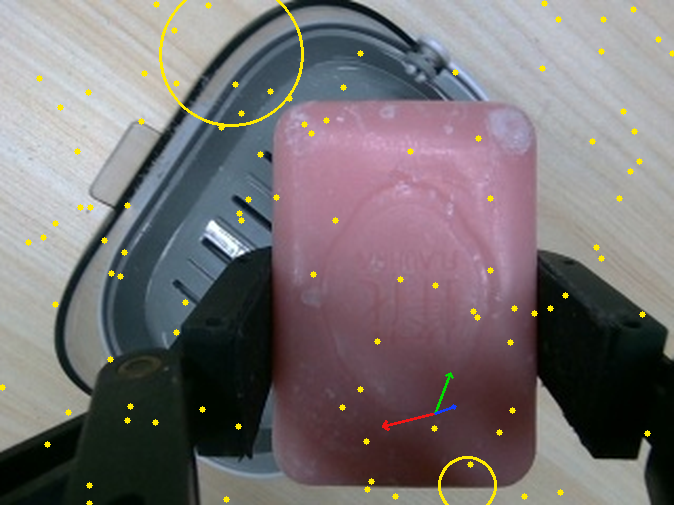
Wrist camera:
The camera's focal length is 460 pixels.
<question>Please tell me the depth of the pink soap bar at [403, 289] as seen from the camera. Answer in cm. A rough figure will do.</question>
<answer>8</answer>
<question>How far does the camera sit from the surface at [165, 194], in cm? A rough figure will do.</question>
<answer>13</answer>
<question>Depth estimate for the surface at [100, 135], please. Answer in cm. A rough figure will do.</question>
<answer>17</answer>
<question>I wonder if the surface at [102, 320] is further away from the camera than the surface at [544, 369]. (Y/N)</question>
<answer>Y.</answer>
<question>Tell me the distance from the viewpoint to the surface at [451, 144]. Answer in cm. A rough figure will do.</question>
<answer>8</answer>
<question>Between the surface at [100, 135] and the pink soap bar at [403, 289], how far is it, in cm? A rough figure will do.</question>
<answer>13</answer>
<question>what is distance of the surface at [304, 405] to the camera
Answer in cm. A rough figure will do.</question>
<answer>9</answer>
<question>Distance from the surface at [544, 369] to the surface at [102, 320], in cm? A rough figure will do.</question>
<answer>12</answer>
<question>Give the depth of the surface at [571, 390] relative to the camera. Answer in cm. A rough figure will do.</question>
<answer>8</answer>
